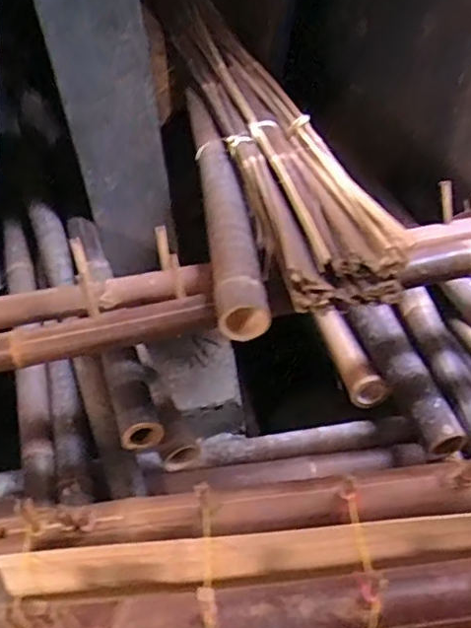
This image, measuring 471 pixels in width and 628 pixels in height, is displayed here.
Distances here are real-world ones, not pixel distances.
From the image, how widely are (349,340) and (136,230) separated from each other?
593mm

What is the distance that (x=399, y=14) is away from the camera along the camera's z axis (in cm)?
100.0

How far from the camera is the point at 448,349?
135.1 centimetres

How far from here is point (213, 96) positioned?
128.5 centimetres

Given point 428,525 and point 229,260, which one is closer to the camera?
point 428,525

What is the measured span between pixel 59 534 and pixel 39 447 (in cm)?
65.4

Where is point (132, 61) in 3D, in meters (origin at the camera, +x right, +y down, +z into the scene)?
(-0.208, -0.509, 1.192)

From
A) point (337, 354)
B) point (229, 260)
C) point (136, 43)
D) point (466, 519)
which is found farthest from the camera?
point (337, 354)

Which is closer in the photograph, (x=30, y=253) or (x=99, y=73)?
(x=99, y=73)

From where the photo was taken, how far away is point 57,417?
4.232 feet

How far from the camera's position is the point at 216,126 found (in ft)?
3.980

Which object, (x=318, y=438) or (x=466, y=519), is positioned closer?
(x=466, y=519)

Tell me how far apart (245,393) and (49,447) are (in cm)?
85.9

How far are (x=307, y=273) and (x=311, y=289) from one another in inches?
0.92

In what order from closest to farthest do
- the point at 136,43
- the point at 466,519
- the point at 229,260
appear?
the point at 466,519 < the point at 229,260 < the point at 136,43

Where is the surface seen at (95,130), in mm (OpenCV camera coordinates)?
(-311, -405, 1302)

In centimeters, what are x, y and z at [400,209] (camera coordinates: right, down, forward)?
(41.5, -26.2, 148.0)

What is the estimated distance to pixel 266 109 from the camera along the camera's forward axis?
126.4 cm

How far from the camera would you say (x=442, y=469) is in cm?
68.7

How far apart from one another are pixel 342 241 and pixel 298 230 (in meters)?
0.092

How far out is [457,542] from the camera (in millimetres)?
654

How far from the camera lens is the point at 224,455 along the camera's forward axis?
136.4 centimetres

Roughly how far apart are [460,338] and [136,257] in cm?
84.4
